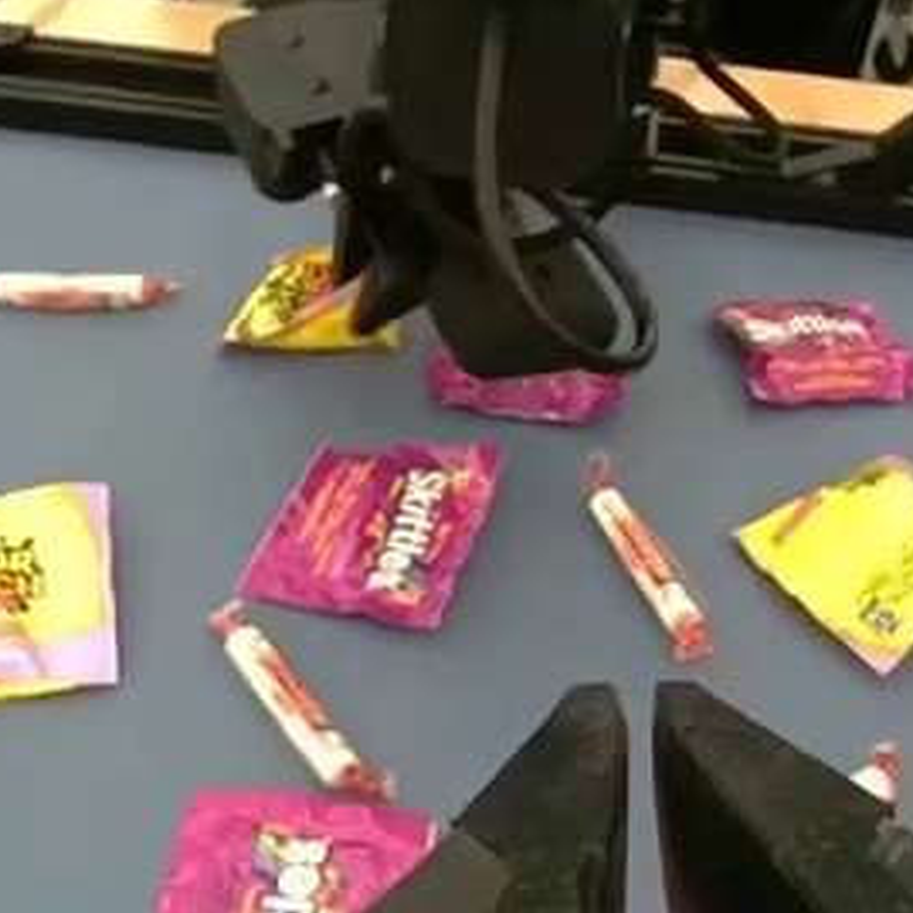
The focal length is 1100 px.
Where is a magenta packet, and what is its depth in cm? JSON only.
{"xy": [368, 544], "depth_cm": 38.8}
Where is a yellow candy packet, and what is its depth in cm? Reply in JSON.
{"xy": [867, 551], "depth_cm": 38.1}
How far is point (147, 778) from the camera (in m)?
0.33
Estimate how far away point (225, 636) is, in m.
0.36
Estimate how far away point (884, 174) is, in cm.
54.6
